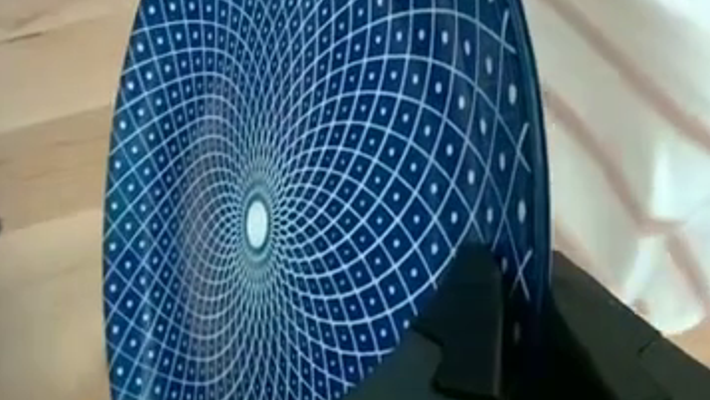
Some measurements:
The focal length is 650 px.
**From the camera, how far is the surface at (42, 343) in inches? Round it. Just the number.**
10

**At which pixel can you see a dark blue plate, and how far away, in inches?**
(313, 146), 6 in

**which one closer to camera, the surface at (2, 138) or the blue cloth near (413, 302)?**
No blue cloth in this image.

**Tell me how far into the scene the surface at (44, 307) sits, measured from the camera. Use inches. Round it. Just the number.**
10

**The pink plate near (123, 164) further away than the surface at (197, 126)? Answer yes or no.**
Not in view.

